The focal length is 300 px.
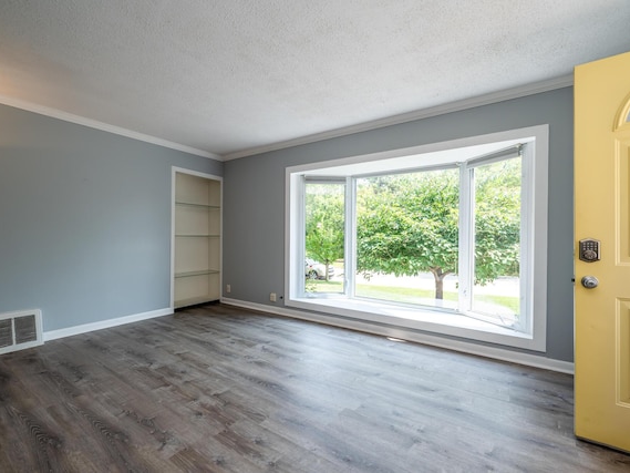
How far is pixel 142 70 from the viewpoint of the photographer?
2.49 meters

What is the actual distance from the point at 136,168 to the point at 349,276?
3.31 m

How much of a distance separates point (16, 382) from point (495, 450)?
3.42 meters

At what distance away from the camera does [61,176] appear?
11.3ft

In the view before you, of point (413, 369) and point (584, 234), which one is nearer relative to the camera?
point (584, 234)

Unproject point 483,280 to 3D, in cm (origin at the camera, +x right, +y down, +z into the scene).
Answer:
(186, 49, 321)

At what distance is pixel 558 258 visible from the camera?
2.48 m

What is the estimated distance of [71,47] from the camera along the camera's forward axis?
2182 millimetres

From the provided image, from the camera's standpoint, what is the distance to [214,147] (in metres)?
4.71

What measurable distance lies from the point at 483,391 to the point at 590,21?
8.46ft

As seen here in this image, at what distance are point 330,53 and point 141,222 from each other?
338 centimetres

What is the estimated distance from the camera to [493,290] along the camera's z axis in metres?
3.11

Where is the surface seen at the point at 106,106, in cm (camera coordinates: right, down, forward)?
(-222, -139, 324)

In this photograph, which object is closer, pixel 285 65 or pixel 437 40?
pixel 437 40

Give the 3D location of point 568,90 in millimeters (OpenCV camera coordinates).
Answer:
(2155, -1238, 2447)

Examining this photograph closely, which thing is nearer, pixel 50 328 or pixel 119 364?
pixel 119 364

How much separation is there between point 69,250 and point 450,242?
4.48m

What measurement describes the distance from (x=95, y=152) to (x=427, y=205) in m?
4.18

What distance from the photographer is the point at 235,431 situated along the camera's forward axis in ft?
5.81

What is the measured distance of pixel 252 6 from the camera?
1.76 meters

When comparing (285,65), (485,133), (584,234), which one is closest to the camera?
(584,234)

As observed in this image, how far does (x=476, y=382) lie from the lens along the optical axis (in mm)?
2332

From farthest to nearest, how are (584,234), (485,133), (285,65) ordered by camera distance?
(485,133)
(285,65)
(584,234)
